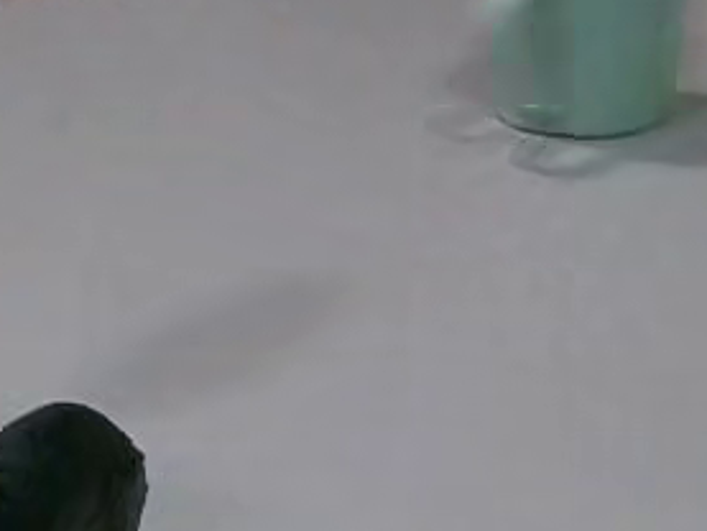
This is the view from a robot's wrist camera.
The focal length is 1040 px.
**Camera distance of the point at (x=598, y=44), in cm? Return JSON.**
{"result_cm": 40}

**The point at (x=312, y=407) and the point at (x=534, y=524): which of them is farther from the lens? Return JSON.**
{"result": "point at (x=312, y=407)"}

**I need the depth offset of the point at (x=698, y=144) relative to the point at (x=524, y=422), please. Measure in cm. Return JSON.**
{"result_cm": 15}

**Which has more distance from the camera: the point at (x=616, y=6) or the point at (x=368, y=445)? Return JSON.**
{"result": "point at (x=616, y=6)"}

